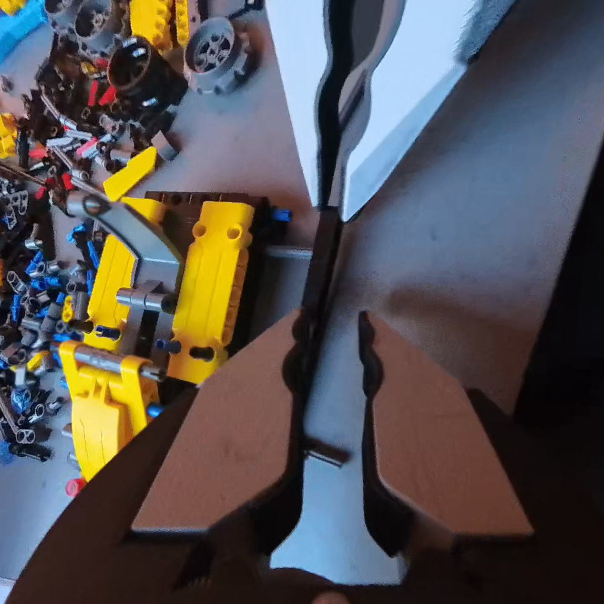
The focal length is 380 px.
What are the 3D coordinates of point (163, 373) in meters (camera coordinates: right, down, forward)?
(-0.049, 0.027, 0.141)

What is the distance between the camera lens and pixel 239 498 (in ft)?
0.217

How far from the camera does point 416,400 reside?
0.086m

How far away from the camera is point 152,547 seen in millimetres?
59

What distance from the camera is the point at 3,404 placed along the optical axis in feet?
0.757

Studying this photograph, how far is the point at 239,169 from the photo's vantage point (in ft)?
0.680

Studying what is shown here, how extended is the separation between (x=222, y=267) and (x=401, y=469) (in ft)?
0.359

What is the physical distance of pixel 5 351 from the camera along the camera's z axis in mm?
236

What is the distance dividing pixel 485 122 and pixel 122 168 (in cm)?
18.6

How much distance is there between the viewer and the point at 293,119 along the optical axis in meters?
0.142

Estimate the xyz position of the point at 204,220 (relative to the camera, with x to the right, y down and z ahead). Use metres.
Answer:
(-0.038, -0.032, 0.165)

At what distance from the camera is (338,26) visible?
12.6cm

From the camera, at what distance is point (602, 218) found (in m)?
0.227

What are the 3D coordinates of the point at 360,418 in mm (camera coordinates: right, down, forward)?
(24, 48, 151)
